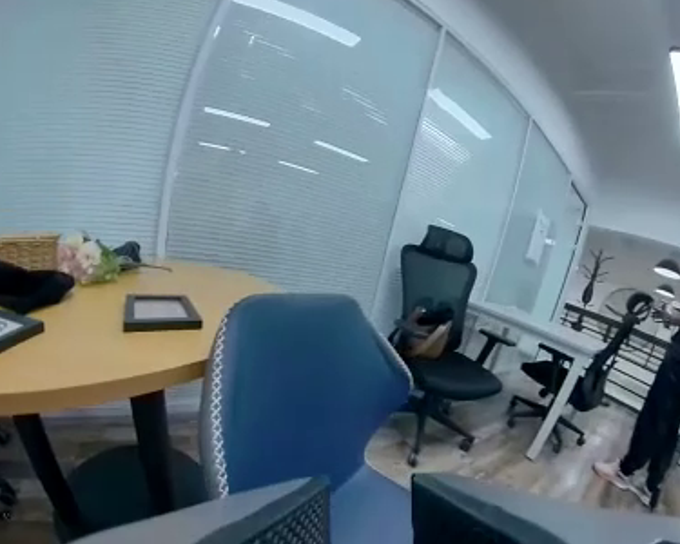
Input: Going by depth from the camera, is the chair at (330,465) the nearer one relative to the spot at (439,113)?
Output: yes
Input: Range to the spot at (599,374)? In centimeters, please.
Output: 119.0 centimeters
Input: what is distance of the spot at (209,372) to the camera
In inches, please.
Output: 10.5 inches
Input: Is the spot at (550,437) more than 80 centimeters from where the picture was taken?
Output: yes
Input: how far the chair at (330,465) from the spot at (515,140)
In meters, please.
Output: 2.477 meters
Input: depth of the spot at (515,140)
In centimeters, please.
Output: 190.5 centimeters
